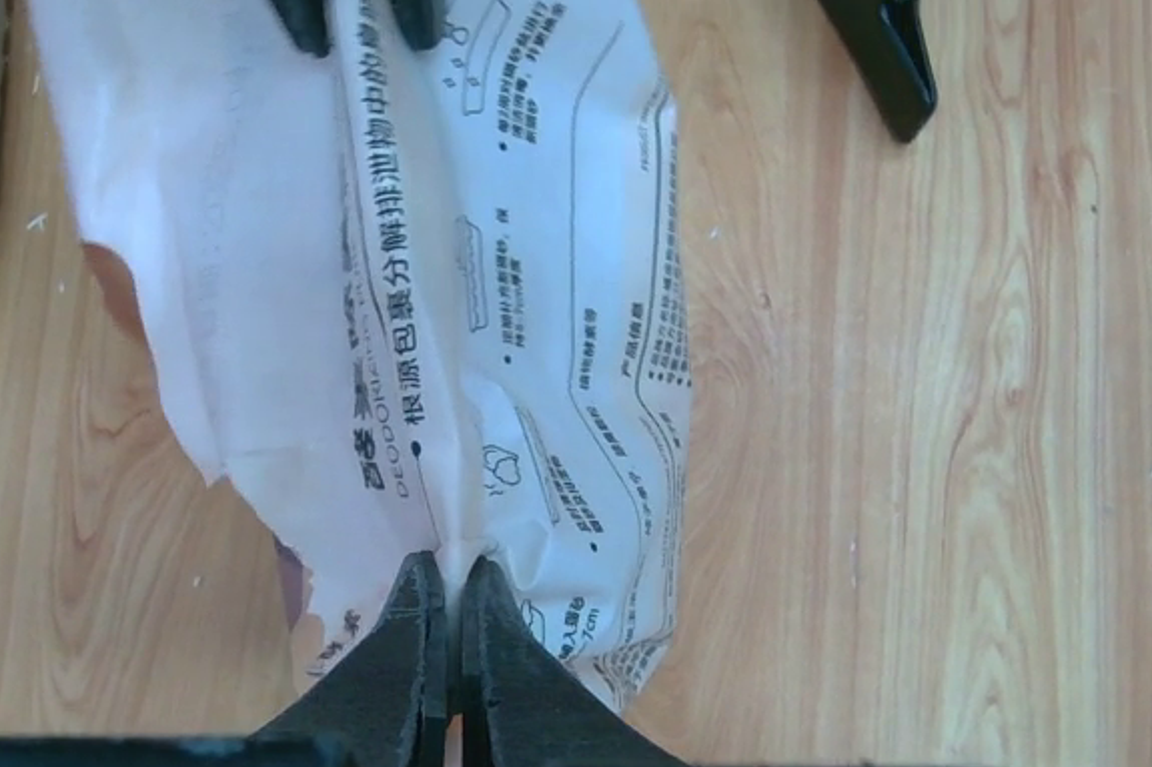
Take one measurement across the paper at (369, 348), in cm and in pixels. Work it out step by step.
Actual size ~ 12.9 cm
Endpoints: (151, 348), (686, 348)
Size in pixels = 686 - 151 = 535 px
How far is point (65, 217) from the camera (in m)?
0.33
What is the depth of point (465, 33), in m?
0.17
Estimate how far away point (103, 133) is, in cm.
20.0
